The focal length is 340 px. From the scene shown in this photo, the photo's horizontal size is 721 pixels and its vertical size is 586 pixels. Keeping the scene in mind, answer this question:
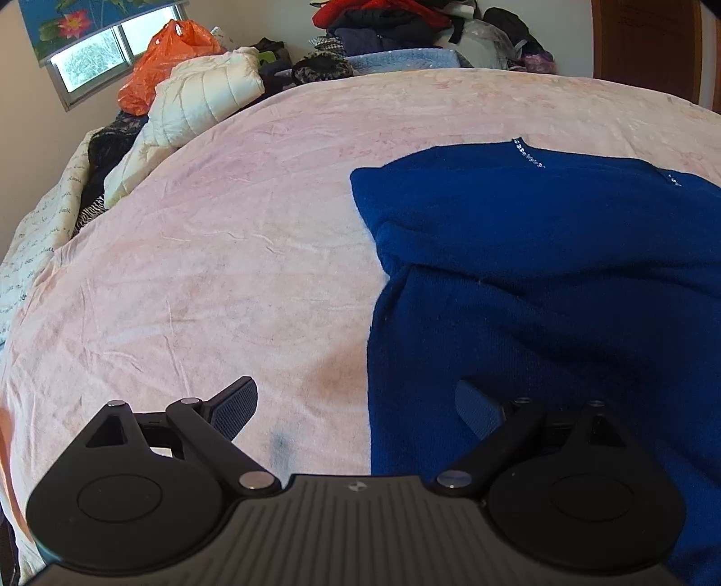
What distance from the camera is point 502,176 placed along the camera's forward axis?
0.831ft

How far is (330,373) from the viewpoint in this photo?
18.6cm

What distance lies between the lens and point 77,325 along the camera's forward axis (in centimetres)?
26.9

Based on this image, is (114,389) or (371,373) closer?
(371,373)

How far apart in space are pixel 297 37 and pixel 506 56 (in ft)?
5.377

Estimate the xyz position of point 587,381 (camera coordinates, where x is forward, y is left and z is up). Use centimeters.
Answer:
(13.6, -11.4, -4.1)

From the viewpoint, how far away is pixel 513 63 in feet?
4.769

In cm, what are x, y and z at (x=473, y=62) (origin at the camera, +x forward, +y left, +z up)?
(139.7, -62.1, 125.8)

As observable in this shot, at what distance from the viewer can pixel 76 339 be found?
256 mm

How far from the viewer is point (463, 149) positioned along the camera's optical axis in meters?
0.304

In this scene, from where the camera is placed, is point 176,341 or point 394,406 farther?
point 176,341

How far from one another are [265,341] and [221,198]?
22.5cm

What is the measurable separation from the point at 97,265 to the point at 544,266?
17.96 inches

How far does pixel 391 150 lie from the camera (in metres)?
0.341

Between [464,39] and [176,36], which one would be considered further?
[464,39]

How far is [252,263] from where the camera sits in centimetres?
26.4

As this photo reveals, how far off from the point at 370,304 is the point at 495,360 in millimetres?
86
